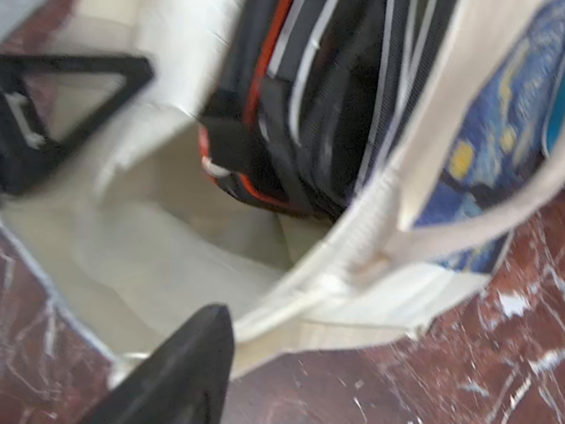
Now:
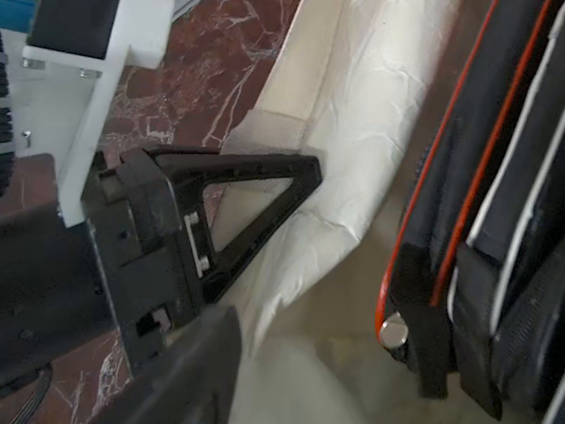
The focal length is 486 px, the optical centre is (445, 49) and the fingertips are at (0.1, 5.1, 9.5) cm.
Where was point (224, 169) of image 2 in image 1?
[47, 60]
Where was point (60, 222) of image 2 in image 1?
out of view
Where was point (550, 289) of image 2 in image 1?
[332, 90]
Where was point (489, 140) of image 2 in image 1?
out of view
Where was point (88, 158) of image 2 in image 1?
out of view
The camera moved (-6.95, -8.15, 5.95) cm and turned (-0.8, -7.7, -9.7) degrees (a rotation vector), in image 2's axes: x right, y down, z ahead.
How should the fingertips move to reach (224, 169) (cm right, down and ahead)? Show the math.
Same point in image 1: (47, 60)
Lens distortion: small
Corrected for the turn = (47, 60) rotated by (0.8, 7.7, 9.7) degrees = (149, -3)
Disparity in y = -3 - 169 = -172 px
Pixels from centre = -3 - 49 = -52 px
Depth = (focal length * move down - pixels from centre * move ahead) / disparity = (486 * (-8.15) - (-52) * 5.95) / (-172) = (-3960.9 - (-309.4)) / (-172) = -3651.5 / (-172) = 21.2 cm
Right of the camera ~ -9.7 cm
Down from the camera ~ 4.9 cm
Offset = (right, down, depth) - fingertips = (-9.7, 4.9, 21.2) - (0.1, 5.1, 9.5) = (-9.8, -0.2, 11.7) cm
Between the fingers? no
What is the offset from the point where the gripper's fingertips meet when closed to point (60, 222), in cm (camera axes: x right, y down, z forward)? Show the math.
Same point in image 1: out of view, so can't triangulate
Estimated depth ~ 18.5 cm
Right of the camera ~ -14.7 cm
Down from the camera ~ 6.1 cm
Offset = (right, down, depth) - fingertips = (-14.7, 6.1, 18.5) - (0.1, 5.1, 9.5) = (-14.8, 1.0, 9.0) cm
Between the fingers? no
